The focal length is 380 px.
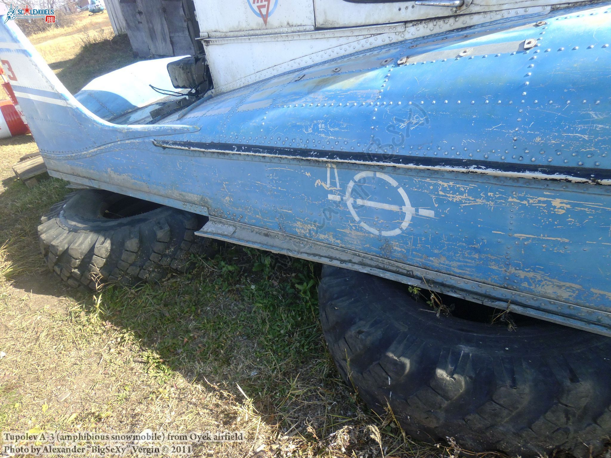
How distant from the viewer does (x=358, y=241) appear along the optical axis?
2.14 m

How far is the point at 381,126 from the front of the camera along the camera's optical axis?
1873 millimetres

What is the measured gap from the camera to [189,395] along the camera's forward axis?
2434 mm

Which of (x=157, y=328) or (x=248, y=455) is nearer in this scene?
(x=248, y=455)

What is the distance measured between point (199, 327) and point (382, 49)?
89.9 inches

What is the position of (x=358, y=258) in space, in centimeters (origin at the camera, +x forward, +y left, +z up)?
(219, -30, -17)

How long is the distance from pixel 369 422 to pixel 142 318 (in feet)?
6.29

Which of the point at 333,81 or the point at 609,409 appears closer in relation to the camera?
the point at 609,409

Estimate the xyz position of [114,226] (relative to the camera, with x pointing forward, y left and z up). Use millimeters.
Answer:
(3244, 1608, 24)

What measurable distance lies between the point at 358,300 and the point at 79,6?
28.4 metres

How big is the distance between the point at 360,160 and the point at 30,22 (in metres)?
25.9

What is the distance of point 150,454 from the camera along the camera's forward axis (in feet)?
7.14

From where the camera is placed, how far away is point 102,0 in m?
21.8

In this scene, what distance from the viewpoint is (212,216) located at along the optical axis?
9.30 feet

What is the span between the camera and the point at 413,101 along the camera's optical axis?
71.7 inches

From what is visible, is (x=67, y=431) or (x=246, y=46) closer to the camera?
(x=67, y=431)

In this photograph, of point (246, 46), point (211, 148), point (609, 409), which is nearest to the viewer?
point (609, 409)

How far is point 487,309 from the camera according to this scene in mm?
2422

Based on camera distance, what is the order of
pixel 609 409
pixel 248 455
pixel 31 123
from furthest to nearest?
1. pixel 31 123
2. pixel 248 455
3. pixel 609 409

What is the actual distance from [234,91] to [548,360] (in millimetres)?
2737

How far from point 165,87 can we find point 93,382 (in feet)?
11.5

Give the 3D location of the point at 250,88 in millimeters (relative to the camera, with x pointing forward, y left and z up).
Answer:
(2900, 417, 1062)

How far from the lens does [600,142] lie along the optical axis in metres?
1.42
